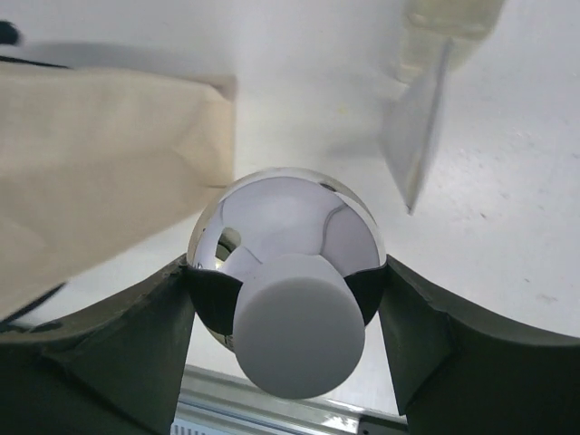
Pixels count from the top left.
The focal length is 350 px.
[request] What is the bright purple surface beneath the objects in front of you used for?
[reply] The surface is white rather than purple, and I can't tell what it's used for.
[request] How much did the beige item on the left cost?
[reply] I can't tell its price from the photo.
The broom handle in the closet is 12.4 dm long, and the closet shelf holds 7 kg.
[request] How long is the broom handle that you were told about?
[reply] 12.4 dm
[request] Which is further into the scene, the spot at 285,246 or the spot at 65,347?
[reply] the spot at 285,246
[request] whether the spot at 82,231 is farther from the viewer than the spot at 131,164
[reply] nope
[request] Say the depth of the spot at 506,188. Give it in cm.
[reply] 32.3 centimetres
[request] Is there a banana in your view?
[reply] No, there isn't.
